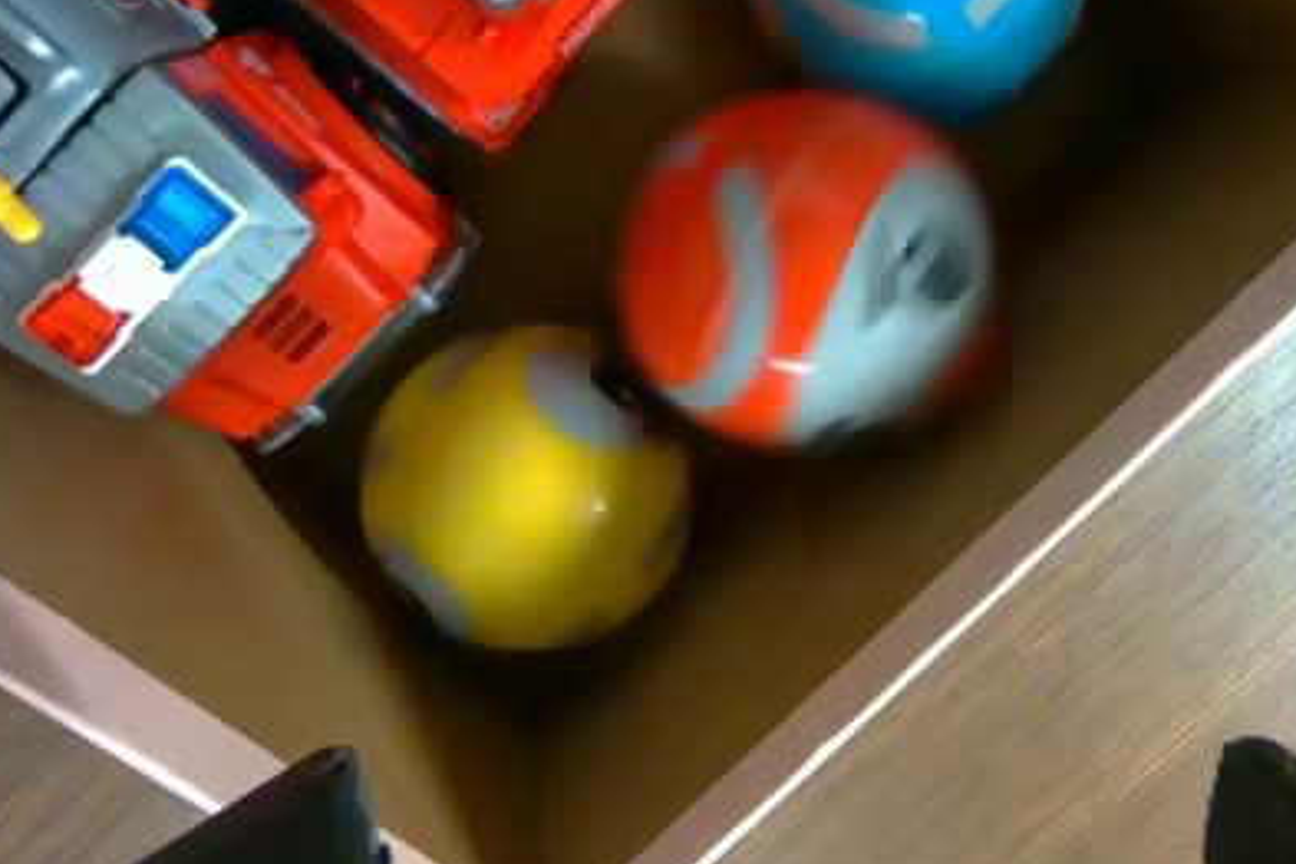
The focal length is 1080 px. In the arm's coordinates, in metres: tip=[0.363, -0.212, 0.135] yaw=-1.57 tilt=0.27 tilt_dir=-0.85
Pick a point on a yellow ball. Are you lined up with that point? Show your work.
Yellow ball: pixel (525, 519)
Going straight down, the gripper lands at: (685, 455)
Offset right in the image ~ -0.027 m
Offset up in the image ~ -0.005 m
Image right, in the arm's axes = (cos(yaw), sin(yaw)) = (cos(-1.57), sin(-1.57)) = (0.001, -1.000)
Image up, in the arm's axes = (-sin(yaw), cos(yaw)) = (1.000, 0.001)
Move = offset right * image right + offset up * image up = -0.027 * (0.001, -1.000) + (-0.005) * (1.000, 0.001) = (-0.005, 0.027) m
Goal = tip + move = (0.363, -0.212) + (-0.005, 0.027) = (0.358, -0.185) m
Distance to move = sqrt((-0.005)**2 + 0.027**2) = 0.027 m
Lined up (within 0.02 m)? 0.027 >= 0.02, so no
